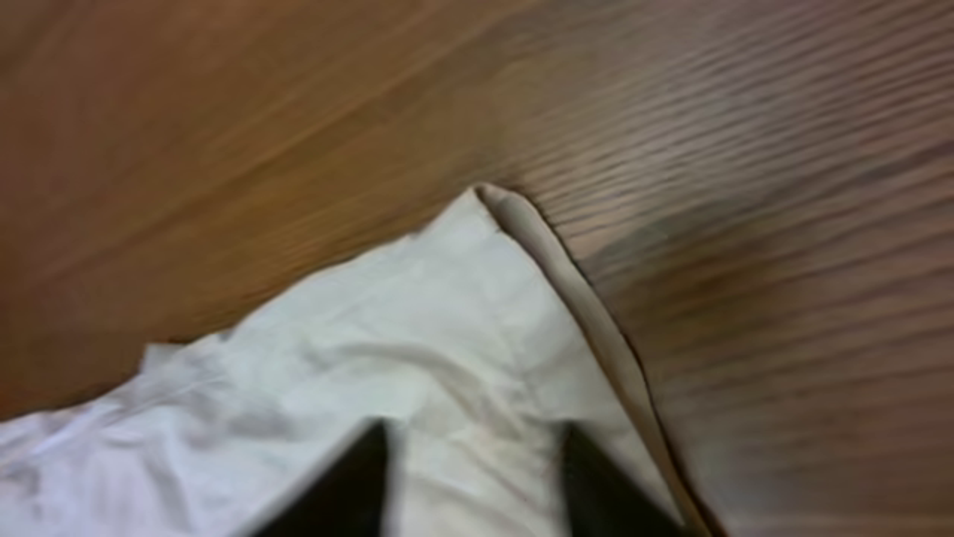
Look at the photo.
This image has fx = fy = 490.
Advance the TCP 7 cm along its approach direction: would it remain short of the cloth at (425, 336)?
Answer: yes
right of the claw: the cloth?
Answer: no
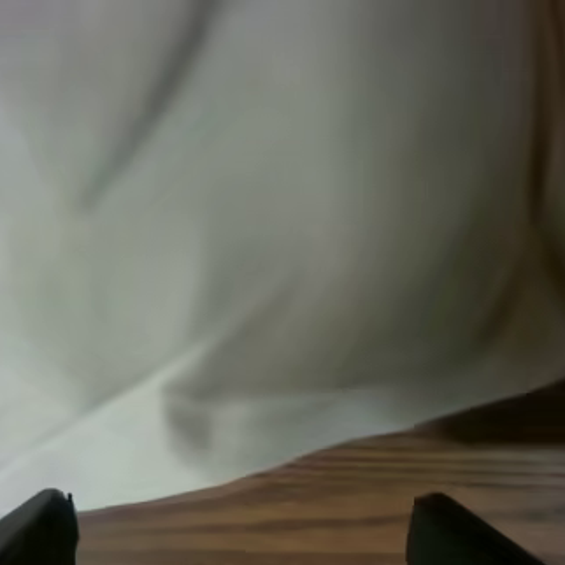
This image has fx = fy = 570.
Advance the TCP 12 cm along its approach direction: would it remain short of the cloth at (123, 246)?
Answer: no
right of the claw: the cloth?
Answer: no
